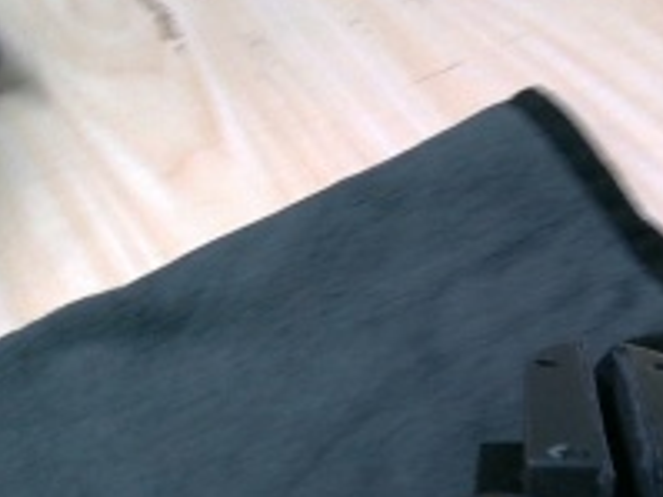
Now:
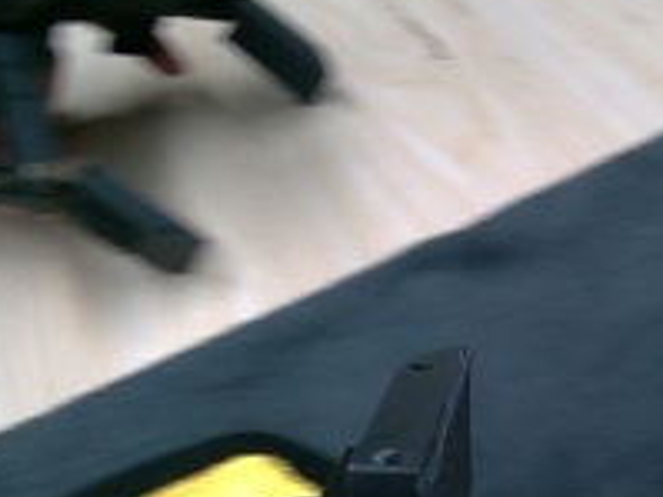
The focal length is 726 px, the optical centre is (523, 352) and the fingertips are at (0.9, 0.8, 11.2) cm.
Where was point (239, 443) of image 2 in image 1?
out of view
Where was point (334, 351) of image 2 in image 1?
out of view
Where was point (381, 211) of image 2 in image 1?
[53, 249]
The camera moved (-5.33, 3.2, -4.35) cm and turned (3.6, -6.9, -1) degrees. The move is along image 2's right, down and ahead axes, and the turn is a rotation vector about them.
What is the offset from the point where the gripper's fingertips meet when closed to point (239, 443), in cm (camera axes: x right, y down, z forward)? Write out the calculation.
In image 1: out of view, so can't triangulate
Depth by eye ≈ 18.1 cm
Right of the camera = (x - centre x) * depth / focal length = (239 - 523) * 18.1 / 726 = -7.1 cm
Down from the camera = (y - centre y) * depth / focal length = (443 - 352) * 18.1 / 726 = 2.3 cm
From the fingertips = (right, down, depth) - fingertips = (-7.1, 2.3, 18.1) - (0.9, 0.8, 11.2) = (-8.0, 1.5, 6.9) cm
Between the fingers? no
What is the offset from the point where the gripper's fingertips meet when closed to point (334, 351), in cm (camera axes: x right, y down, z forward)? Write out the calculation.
In image 1: out of view, so can't triangulate
Depth by eye ≈ 20.7 cm
Right of the camera = (x - centre x) * depth / focal length = (334 - 523) * 20.7 / 726 = -5.4 cm
Down from the camera = (y - centre y) * depth / focal length = (351 - 352) * 20.7 / 726 = 0.0 cm
From the fingertips = (right, down, depth) - fingertips = (-5.4, 0.0, 20.7) - (0.9, 0.8, 11.2) = (-6.3, -0.8, 9.5) cm
Between the fingers? no
